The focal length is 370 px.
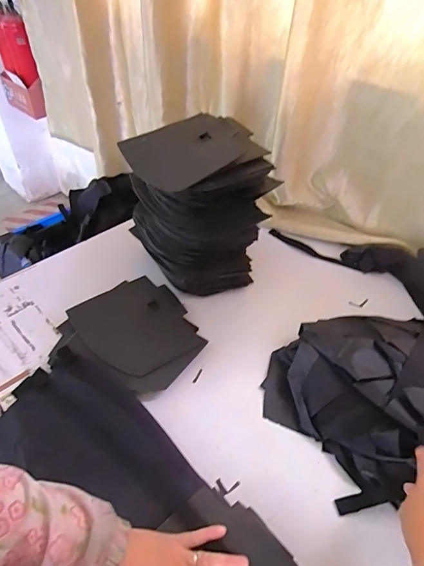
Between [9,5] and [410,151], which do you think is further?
[9,5]

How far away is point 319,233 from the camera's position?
3.092ft

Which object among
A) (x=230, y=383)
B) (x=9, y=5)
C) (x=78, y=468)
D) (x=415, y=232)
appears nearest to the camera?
(x=78, y=468)

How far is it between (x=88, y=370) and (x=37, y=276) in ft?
1.01

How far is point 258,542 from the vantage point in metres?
0.46

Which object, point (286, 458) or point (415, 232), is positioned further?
point (415, 232)

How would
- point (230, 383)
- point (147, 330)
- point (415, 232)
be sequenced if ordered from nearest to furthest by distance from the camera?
point (230, 383)
point (147, 330)
point (415, 232)

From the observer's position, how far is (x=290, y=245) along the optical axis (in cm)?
94.1

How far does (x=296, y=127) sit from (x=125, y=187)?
0.63 meters

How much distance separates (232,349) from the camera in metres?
0.69

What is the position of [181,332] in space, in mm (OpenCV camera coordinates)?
(-59, 95, 714)

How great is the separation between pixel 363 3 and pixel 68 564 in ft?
3.31

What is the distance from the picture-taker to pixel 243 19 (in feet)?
2.90

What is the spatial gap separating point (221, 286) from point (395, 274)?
40.2cm

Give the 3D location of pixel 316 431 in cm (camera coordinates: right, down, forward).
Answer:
(16.4, 23.3, 58.2)

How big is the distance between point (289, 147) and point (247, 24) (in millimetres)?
303

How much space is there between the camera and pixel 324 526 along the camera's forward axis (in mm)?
500

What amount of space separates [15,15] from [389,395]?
77.51 inches

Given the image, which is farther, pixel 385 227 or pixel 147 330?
pixel 385 227

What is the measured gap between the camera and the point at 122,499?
1.642 feet

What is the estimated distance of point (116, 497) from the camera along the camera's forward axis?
1.655 ft

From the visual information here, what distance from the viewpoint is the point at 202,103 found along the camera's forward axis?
110.9 centimetres

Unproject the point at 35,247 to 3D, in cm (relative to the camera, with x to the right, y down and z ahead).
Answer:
(-53.7, -10.9, 113.0)
